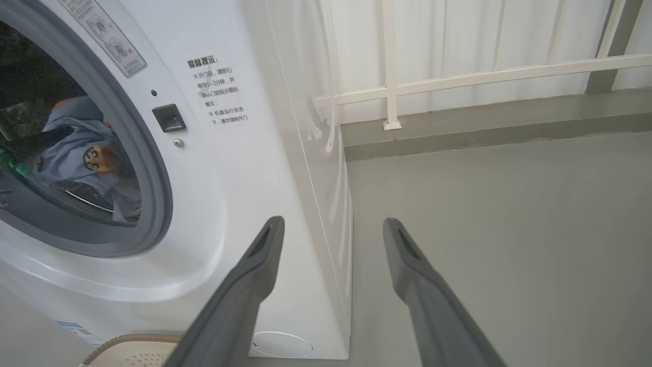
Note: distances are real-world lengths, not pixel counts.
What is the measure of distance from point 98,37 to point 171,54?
7.0 centimetres

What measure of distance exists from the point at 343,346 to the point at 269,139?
345mm

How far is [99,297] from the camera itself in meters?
0.37

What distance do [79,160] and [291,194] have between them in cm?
25.2

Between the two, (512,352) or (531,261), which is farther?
(531,261)

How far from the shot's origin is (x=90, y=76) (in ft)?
0.62

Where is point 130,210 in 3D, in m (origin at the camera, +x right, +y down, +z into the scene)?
(-0.247, 0.033, 0.314)

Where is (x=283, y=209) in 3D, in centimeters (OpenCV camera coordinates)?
(-3.7, 2.2, 22.8)

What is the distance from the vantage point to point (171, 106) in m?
0.20

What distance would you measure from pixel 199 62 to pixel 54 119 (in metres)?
0.22

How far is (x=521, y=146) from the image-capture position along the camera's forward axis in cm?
88.5

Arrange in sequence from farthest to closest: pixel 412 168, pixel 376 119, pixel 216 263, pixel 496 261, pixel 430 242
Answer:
pixel 376 119, pixel 412 168, pixel 430 242, pixel 496 261, pixel 216 263

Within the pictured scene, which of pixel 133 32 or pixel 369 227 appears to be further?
pixel 369 227

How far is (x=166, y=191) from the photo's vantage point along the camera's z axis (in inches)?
10.11

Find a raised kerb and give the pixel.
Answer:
(484, 122)

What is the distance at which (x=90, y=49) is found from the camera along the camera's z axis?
180mm

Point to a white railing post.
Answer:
(391,120)

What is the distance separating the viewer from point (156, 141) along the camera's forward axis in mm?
222

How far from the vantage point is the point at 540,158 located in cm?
80.7
